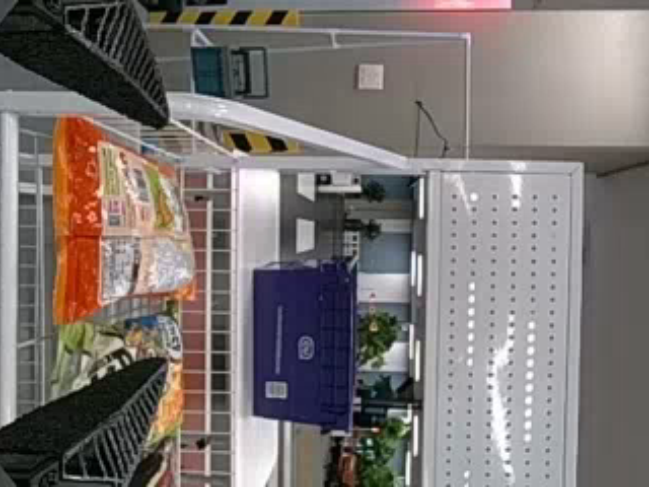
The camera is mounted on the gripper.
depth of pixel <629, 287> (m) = 2.45
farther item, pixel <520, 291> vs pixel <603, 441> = pixel <603, 441>
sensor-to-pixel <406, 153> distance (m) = 2.17
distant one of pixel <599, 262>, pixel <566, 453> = pixel <599, 262>
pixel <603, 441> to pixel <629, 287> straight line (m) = 1.05
